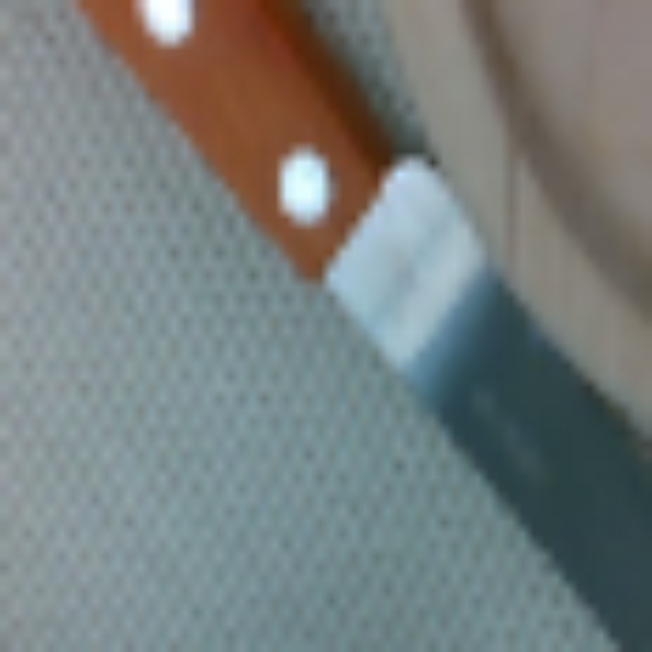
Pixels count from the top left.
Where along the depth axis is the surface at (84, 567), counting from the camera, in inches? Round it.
Approx. 7 in

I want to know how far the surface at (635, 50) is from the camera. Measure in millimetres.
Approx. 152 mm

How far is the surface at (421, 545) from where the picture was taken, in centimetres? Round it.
Approx. 18 cm

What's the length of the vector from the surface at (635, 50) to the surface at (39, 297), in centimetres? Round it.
Approx. 8 cm

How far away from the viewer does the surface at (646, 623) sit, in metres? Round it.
Approx. 0.17 m

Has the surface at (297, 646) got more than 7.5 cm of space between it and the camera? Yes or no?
Yes

